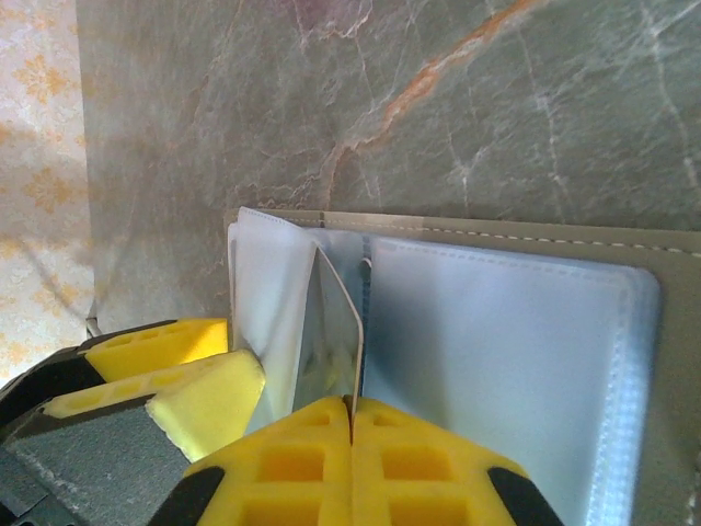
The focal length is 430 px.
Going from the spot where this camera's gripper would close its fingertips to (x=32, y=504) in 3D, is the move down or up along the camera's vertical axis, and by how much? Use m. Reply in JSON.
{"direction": "down", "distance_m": 0.032}

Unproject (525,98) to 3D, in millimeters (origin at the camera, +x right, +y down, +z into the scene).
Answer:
(33, -31, 82)

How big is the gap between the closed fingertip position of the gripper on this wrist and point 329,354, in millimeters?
31

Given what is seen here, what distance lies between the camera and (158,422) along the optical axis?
0.120 m

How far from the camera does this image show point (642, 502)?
2.80 inches

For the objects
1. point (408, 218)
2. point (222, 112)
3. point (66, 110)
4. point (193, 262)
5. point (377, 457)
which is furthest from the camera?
point (66, 110)

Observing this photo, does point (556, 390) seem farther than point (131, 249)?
No

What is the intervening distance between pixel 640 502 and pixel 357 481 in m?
0.050

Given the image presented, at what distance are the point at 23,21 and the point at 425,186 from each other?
2.175 ft

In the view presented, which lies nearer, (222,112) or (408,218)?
(408,218)

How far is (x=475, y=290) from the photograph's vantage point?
9.1cm

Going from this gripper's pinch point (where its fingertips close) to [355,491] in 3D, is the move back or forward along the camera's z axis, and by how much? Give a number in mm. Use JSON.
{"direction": "back", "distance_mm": 35}

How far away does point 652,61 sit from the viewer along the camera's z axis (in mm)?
66

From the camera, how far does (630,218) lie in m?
0.069

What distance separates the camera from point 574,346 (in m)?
0.076

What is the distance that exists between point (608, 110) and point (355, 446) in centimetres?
7.0

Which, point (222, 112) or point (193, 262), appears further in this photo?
point (193, 262)

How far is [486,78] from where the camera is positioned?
0.088 meters

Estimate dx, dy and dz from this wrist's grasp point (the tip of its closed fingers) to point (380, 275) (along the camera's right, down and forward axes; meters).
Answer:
(0.006, -0.031, 0.021)

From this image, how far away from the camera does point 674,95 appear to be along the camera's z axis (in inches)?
2.51

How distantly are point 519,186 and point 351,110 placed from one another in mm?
58

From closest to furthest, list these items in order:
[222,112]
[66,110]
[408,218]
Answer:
[408,218] → [222,112] → [66,110]

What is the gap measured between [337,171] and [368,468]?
0.287 ft

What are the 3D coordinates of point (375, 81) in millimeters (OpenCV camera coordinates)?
(5, -47, 114)

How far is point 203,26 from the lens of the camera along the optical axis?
20.1 cm

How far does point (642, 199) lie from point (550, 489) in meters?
0.056

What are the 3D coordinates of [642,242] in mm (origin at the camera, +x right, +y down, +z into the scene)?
(46, -3, 68)
